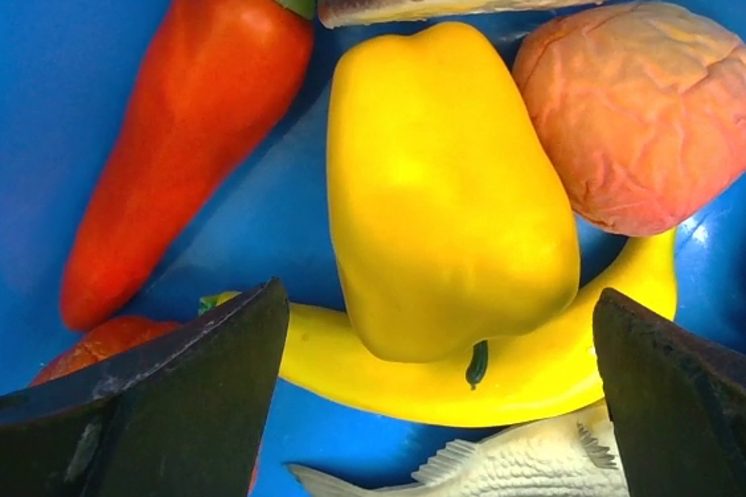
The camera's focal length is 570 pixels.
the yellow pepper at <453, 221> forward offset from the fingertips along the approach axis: 0.6 cm.
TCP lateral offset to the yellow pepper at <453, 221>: 0.4 cm to the right.
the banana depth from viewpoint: 18.1 cm.
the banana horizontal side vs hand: Right.
